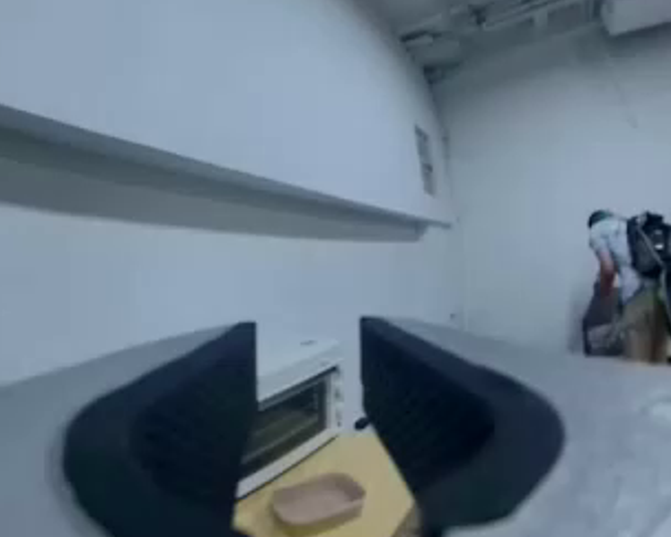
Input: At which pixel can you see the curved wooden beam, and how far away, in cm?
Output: Curved wooden beam not visible.
